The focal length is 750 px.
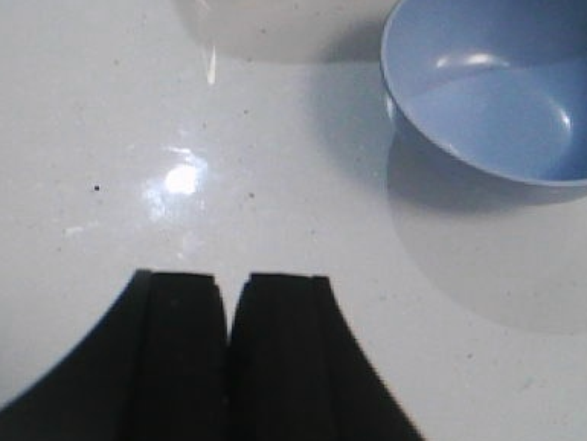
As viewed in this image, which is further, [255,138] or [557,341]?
[255,138]

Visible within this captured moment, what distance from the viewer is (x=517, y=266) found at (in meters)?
0.360

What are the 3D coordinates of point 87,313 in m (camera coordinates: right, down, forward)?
(-0.093, 0.042, 0.337)

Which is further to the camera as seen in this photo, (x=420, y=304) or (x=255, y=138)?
(x=255, y=138)

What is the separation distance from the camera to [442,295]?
1.153ft

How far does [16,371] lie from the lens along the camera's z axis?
1.061 ft

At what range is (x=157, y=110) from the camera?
39.3cm

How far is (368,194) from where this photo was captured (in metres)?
0.375

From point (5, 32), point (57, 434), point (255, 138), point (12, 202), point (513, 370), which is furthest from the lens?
point (5, 32)

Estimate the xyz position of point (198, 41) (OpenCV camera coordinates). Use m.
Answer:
(-0.054, -0.102, 0.417)

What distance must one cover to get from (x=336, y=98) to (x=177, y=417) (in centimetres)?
33.4

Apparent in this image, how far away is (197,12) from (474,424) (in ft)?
0.865

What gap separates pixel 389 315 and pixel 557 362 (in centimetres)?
7.2

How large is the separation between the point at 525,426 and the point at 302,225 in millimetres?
127

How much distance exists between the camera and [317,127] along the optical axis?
393mm

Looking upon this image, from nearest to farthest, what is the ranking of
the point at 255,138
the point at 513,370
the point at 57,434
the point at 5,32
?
1. the point at 57,434
2. the point at 513,370
3. the point at 255,138
4. the point at 5,32

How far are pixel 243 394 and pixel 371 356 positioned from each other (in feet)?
0.822

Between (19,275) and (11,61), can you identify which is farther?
(11,61)

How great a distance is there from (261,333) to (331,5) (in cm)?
36.6

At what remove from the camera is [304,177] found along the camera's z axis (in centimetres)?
37.7

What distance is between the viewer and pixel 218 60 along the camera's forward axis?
41.1 cm

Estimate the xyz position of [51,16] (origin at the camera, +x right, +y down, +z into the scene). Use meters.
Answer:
(-0.142, -0.119, 0.422)

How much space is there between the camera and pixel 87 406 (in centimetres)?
7.9
